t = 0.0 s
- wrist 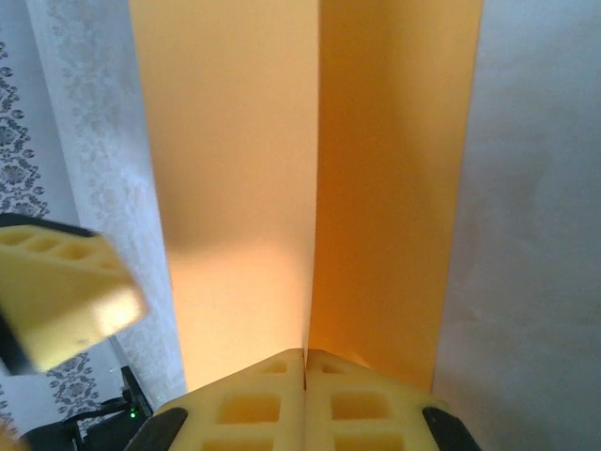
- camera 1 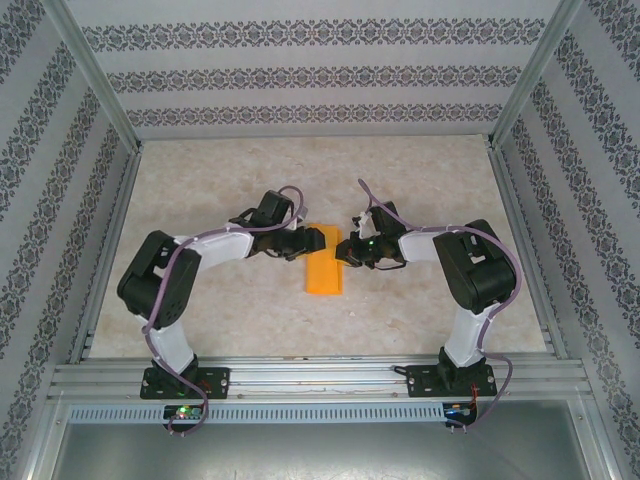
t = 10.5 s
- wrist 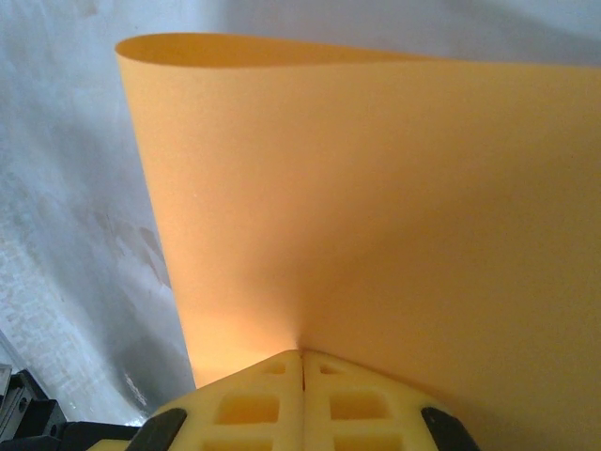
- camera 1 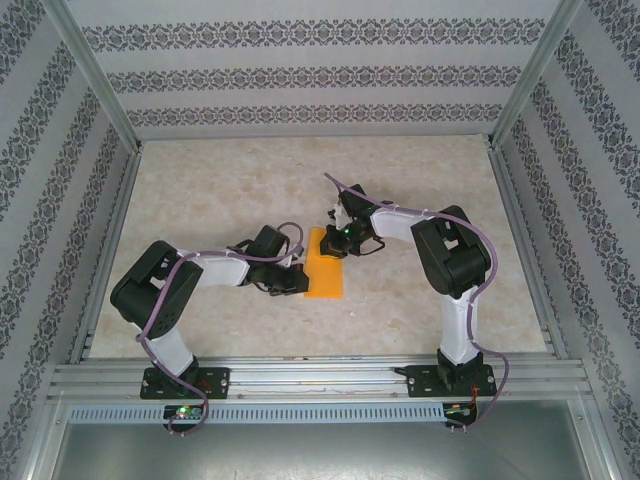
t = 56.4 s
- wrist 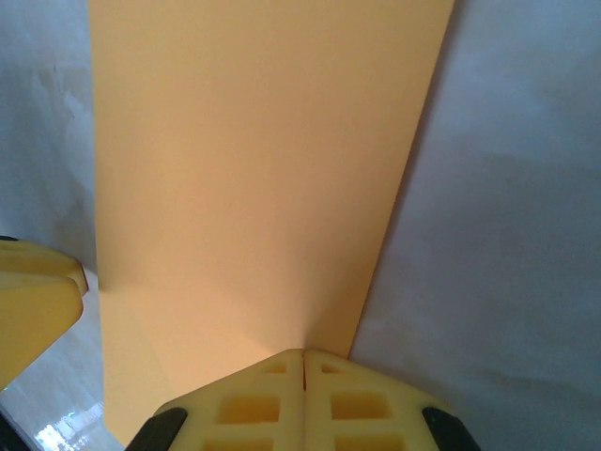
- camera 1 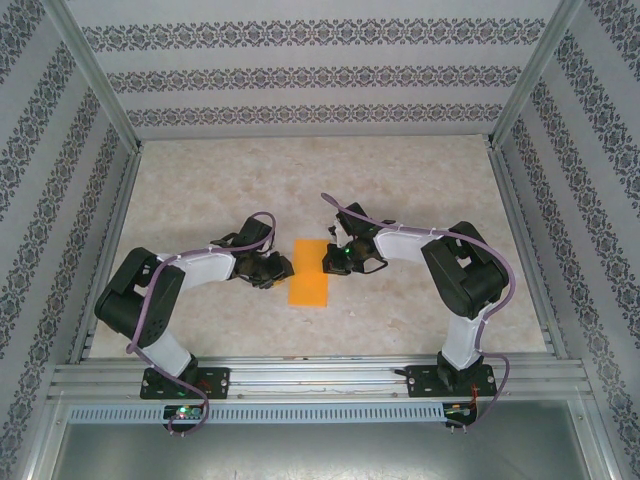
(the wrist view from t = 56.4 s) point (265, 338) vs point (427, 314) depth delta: 2.8 centimetres.
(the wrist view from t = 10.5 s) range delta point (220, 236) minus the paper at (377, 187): 3.6 centimetres.
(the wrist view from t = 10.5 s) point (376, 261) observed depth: 7.0 centimetres.
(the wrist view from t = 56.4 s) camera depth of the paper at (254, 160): 8.4 centimetres.
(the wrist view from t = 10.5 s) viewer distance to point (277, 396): 6.9 centimetres.
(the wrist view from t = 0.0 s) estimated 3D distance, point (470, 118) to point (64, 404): 85.9 centimetres.
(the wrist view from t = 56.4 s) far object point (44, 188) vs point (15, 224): Point (15, 224).
